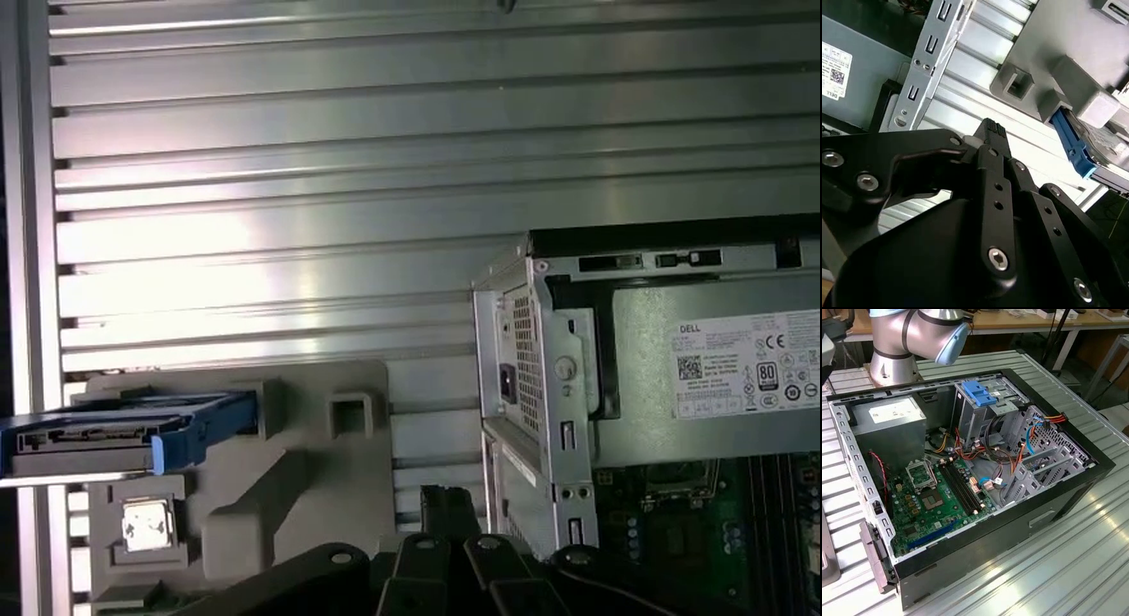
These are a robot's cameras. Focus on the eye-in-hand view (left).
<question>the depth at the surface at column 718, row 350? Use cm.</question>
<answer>around 21.8 cm</answer>
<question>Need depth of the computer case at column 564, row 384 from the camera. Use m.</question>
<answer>around 0.202 m</answer>
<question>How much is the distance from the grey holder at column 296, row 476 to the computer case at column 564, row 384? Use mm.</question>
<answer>around 211 mm</answer>
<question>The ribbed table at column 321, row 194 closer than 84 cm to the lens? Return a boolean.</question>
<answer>true</answer>
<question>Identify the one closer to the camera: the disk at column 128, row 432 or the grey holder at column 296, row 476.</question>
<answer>the disk</answer>
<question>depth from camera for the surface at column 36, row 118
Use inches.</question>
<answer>around 14.8 in</answer>
